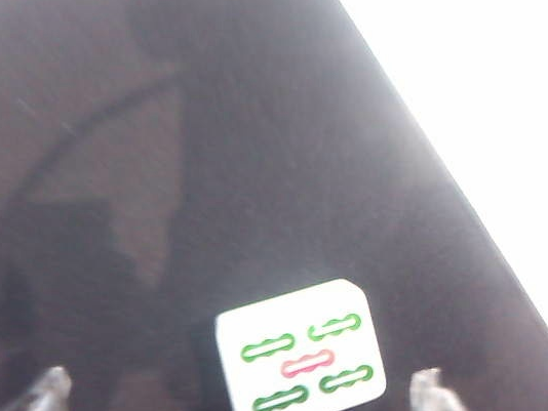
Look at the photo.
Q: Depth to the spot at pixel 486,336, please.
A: 17 cm
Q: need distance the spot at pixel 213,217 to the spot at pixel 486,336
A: 11 cm
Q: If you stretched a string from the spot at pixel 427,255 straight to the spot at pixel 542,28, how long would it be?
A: 10 cm
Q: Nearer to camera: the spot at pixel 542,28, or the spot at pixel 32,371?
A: The spot at pixel 32,371
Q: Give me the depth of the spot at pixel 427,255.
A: 16 cm
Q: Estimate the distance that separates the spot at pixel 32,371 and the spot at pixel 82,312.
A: 2 cm
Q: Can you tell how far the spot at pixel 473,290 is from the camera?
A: 17 cm
